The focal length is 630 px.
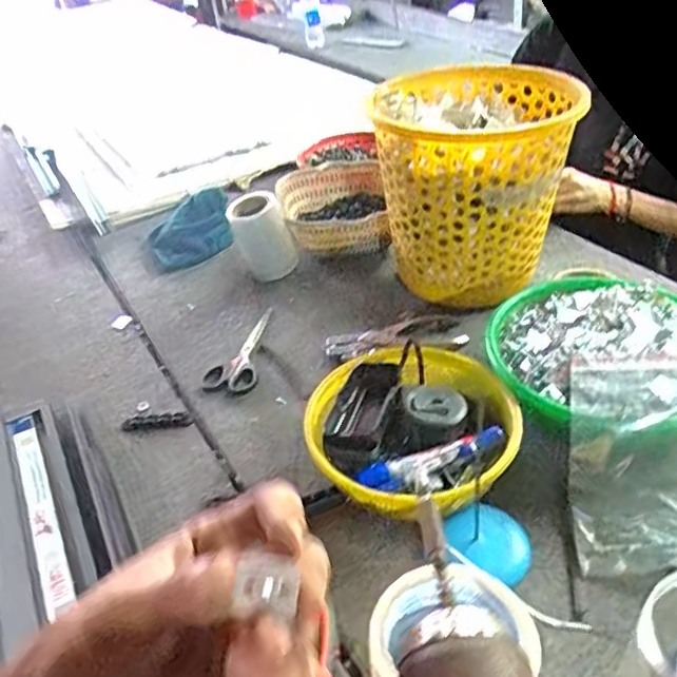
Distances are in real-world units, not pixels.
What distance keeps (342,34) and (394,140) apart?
2.259m

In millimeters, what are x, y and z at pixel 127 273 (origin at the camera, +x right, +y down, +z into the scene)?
(-326, -100, 966)

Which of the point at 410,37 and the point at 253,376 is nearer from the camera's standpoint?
the point at 253,376

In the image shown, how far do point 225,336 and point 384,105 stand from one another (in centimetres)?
35.1

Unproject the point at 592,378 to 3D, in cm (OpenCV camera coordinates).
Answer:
(23.0, 3.6, 56.7)

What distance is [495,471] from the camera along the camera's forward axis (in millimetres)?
529

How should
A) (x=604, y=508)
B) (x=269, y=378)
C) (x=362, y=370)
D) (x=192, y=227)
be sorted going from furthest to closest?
1. (x=192, y=227)
2. (x=269, y=378)
3. (x=362, y=370)
4. (x=604, y=508)

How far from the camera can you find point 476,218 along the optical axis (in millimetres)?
718

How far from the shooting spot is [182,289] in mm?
949

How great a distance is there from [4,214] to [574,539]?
1070 mm

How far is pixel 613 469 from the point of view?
0.547 metres

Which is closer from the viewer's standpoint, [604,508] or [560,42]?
[604,508]

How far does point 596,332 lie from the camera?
60.2cm

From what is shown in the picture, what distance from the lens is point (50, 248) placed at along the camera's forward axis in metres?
1.117

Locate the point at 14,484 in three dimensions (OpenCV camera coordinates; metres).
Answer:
(-0.371, 0.167, 0.717)

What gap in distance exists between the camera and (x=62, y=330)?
34.72 inches

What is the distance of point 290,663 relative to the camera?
7.98 inches

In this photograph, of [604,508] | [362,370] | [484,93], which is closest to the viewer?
[604,508]

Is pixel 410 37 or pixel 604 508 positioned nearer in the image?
pixel 604 508

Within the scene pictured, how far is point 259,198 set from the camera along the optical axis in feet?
2.957

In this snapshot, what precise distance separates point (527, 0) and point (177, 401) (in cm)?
186.4

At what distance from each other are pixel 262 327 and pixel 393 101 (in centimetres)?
33.0

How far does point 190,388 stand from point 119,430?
91 millimetres
